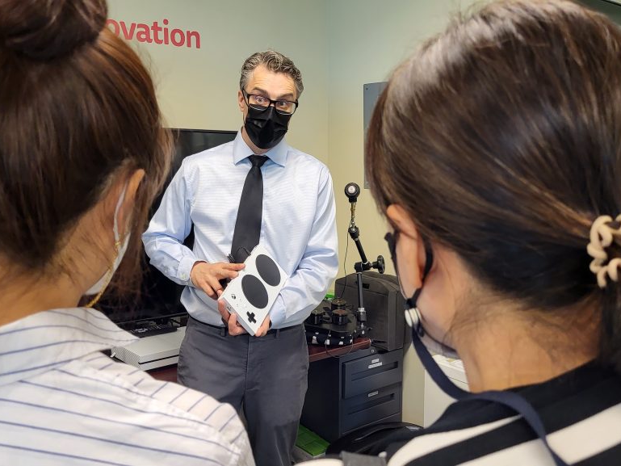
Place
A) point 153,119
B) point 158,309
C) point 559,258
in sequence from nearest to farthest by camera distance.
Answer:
point 559,258, point 153,119, point 158,309

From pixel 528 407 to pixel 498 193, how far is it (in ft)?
0.70

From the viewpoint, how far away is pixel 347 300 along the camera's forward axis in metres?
2.86

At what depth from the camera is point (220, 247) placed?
81.2 inches

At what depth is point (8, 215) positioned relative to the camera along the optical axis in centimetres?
61

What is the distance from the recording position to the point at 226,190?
210 centimetres

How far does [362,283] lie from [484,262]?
2.20m

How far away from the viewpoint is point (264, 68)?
81.1 inches

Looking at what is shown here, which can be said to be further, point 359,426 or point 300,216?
point 359,426

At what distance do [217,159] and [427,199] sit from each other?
1.63 meters

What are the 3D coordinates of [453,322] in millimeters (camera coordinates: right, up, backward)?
(176, -111, -671)

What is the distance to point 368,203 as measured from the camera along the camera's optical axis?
3112 mm

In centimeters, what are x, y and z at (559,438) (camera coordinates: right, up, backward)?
(23, -19, -51)

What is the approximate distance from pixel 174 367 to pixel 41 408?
1.70m

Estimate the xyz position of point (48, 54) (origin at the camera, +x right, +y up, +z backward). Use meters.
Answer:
(-0.29, 0.20, -0.62)

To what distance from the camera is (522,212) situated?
545 millimetres

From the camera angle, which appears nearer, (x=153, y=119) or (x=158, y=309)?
(x=153, y=119)

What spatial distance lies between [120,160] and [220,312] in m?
1.28

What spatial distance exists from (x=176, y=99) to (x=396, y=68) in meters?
2.26

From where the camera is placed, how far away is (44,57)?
618 millimetres

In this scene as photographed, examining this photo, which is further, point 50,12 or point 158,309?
point 158,309

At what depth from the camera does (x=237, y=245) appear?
2.05 meters

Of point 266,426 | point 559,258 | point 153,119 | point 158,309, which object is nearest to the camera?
point 559,258
